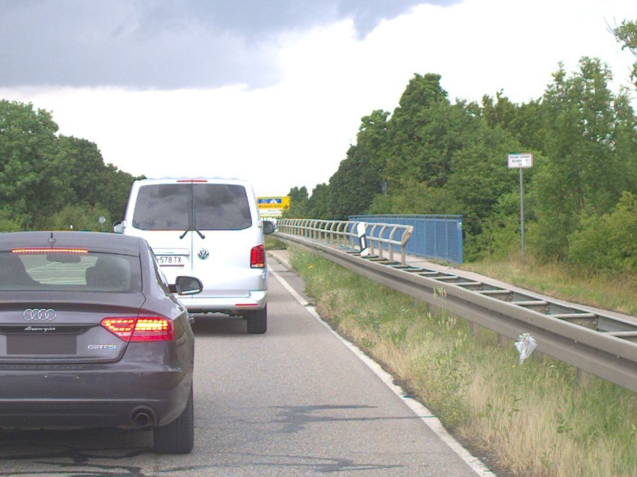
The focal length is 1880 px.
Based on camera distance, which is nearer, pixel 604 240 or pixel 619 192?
pixel 604 240

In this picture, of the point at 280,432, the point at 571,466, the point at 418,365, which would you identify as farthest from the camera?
the point at 418,365

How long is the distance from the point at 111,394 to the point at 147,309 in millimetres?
535

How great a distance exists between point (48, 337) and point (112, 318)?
39 cm

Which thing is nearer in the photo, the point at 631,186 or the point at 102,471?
the point at 102,471

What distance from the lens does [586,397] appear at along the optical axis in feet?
44.2

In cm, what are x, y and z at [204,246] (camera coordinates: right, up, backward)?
(-137, -10, -2267)

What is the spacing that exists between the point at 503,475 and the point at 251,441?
2262 mm

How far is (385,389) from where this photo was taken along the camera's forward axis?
1617 centimetres

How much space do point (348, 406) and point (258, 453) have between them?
116 inches

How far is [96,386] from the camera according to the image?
10755 millimetres

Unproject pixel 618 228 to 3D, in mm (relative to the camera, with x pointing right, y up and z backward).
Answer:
(5937, 193, -37589)

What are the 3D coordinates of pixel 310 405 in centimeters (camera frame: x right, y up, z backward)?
(-6, -133, -1500)

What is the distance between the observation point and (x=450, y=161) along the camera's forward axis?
8017 cm

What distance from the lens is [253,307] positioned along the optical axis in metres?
22.4

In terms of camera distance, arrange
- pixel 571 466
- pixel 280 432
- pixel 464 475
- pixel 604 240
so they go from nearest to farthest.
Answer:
1. pixel 571 466
2. pixel 464 475
3. pixel 280 432
4. pixel 604 240

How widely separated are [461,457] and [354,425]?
1.81 metres

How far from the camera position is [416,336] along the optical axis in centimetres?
1908

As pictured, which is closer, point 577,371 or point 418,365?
point 577,371

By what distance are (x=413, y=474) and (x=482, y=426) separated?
1.91 m

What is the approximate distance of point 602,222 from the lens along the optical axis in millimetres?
37281

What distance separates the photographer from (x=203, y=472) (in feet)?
36.8

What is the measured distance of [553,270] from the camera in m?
40.6
